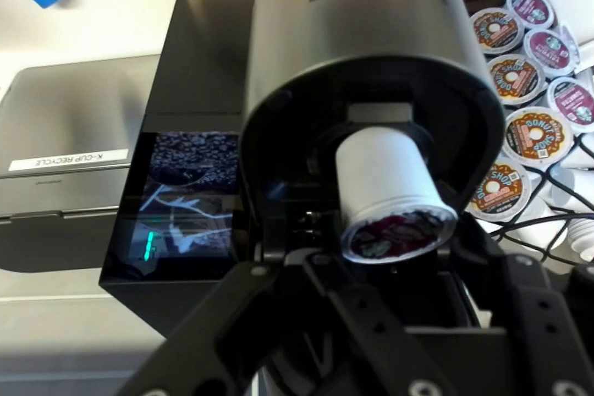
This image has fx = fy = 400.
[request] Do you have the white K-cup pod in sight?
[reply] yes
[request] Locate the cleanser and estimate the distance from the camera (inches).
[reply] not in view
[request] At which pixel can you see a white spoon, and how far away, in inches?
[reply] not in this picture
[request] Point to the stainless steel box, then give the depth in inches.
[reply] x=78, y=121, 16.8 in
